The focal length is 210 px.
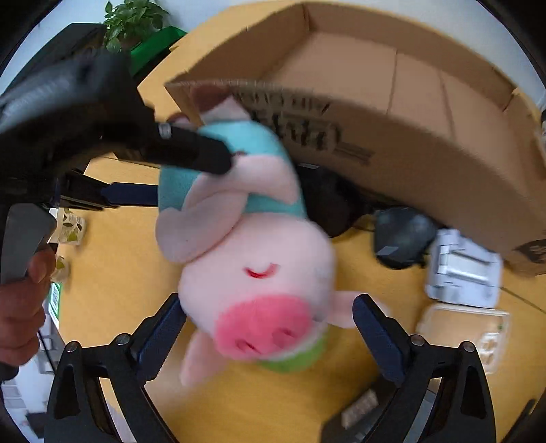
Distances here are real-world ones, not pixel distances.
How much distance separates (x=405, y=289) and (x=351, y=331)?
6.4 cm

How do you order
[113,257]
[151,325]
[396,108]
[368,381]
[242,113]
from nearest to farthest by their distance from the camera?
[151,325] < [242,113] < [368,381] < [396,108] < [113,257]

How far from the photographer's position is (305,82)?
0.228 metres

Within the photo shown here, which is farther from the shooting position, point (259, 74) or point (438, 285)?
point (259, 74)

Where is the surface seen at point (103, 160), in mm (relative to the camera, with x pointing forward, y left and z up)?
(303, 337, 151)

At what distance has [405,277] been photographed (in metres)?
0.165

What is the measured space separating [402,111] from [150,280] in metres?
0.377

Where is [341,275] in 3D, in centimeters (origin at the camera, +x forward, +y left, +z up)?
(17.9, -6.3, -3.6)

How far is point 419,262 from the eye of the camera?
0.161 metres

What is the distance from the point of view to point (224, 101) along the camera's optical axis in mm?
111

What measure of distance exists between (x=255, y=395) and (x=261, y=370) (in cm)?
3.3

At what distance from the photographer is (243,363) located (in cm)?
17.7

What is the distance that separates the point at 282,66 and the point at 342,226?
25.7 cm

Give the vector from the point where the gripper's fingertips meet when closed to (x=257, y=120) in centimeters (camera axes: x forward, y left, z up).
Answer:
(0.1, 1.1, 11.6)

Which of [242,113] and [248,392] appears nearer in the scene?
[242,113]

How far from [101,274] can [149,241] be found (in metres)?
0.123

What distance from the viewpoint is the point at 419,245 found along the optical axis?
15.5cm

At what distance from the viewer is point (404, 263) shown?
16.2cm

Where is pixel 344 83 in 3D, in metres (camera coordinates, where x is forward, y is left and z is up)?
(0.218, -0.099, 0.206)

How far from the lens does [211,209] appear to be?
10.4 cm

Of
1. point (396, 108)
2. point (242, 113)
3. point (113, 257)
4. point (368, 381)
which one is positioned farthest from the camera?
point (113, 257)

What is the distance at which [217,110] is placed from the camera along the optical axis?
0.375 ft

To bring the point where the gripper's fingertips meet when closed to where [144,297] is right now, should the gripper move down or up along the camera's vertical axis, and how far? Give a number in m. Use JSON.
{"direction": "down", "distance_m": 0.040}

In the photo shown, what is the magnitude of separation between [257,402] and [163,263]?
186mm

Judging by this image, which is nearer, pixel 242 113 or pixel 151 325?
pixel 151 325

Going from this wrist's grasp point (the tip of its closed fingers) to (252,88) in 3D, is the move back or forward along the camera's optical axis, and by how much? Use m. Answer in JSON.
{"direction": "back", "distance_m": 0.030}

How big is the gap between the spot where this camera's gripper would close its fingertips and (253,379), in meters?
0.116
